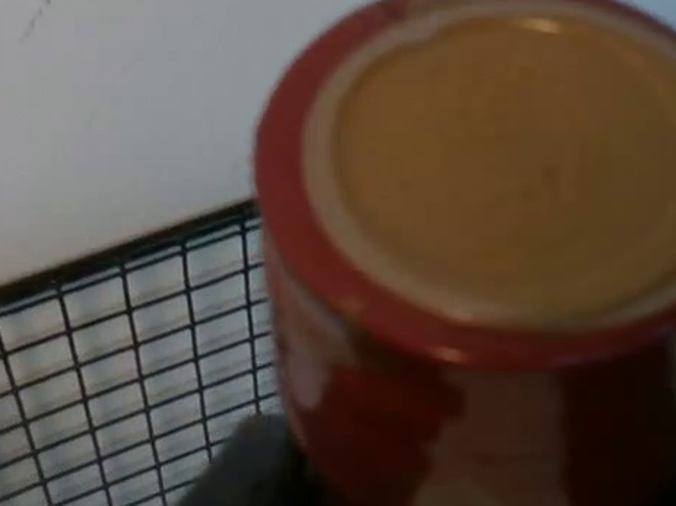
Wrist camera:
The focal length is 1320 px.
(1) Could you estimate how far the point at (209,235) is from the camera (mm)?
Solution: 280 mm.
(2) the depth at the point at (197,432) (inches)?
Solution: 13.3 in.
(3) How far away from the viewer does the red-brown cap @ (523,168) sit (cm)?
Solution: 7.9 cm.
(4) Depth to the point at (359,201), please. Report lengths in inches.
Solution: 3.1 in.
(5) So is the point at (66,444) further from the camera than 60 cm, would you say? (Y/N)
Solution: N.
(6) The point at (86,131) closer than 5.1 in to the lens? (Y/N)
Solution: N.
